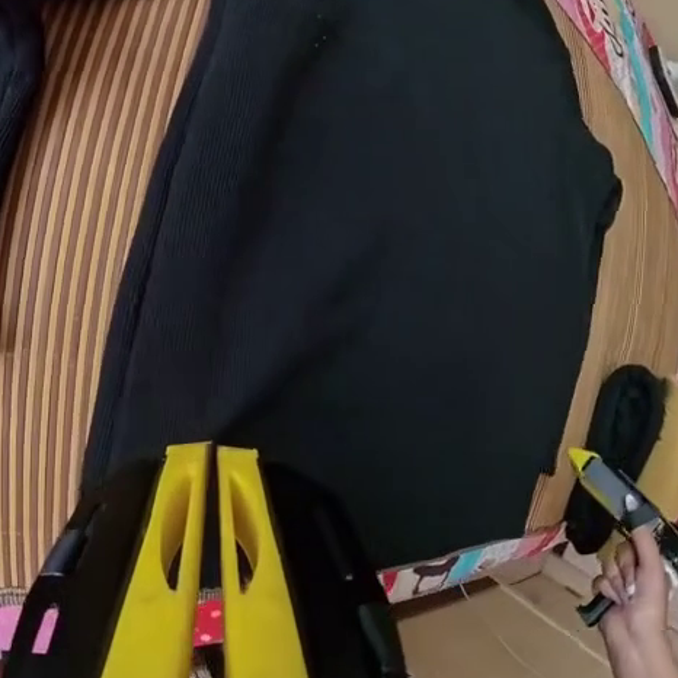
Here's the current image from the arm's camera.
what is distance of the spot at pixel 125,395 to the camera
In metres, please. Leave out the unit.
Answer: 0.209
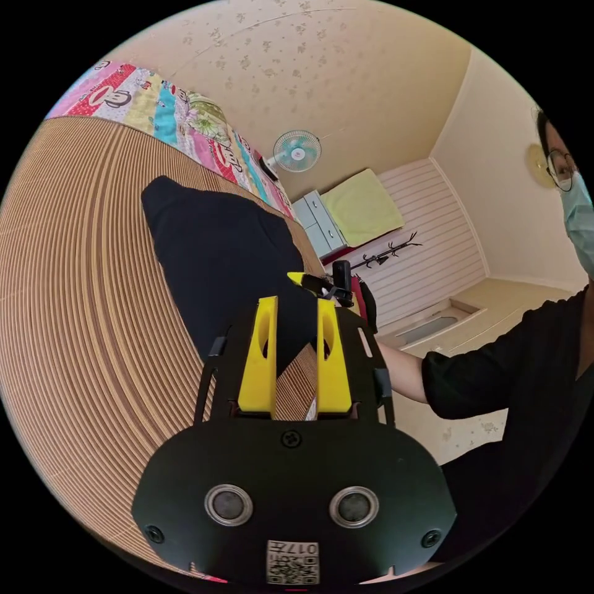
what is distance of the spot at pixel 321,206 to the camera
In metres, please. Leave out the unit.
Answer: 2.518
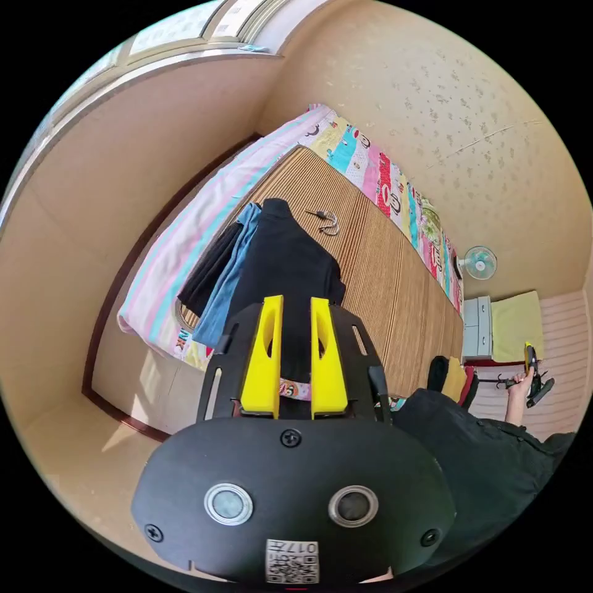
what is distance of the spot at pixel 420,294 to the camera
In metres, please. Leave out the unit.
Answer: 1.017
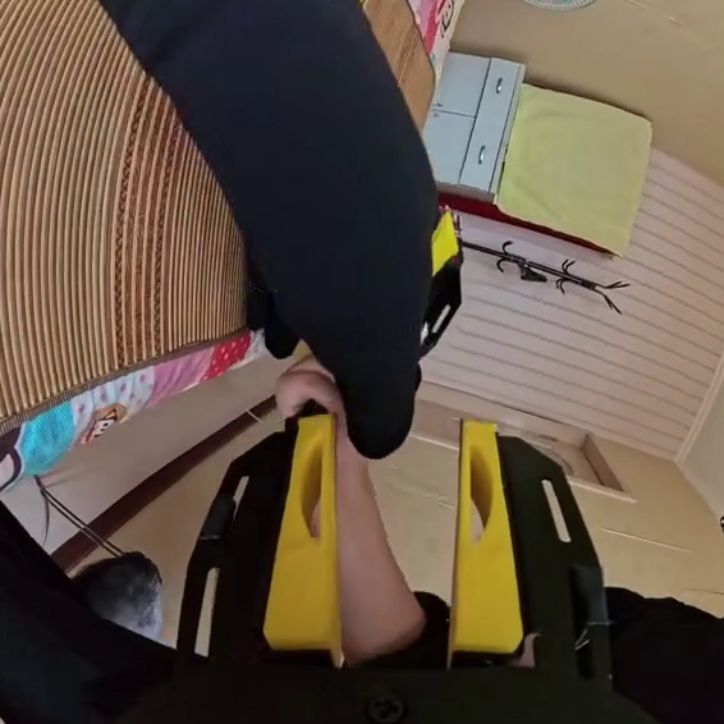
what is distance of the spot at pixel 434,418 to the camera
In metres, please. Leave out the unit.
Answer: 3.086
